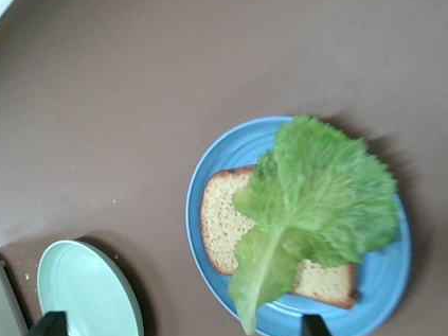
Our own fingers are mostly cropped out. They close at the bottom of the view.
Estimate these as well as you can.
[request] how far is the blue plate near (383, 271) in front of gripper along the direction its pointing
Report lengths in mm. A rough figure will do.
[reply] around 145 mm
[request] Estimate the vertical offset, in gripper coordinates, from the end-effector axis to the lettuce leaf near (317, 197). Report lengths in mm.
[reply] 28 mm up
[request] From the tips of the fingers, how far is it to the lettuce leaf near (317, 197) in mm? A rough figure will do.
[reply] around 164 mm
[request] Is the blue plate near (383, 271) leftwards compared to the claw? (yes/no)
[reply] no
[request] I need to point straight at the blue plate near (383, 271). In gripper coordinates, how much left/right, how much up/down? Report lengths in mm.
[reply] 141 mm right; 31 mm down
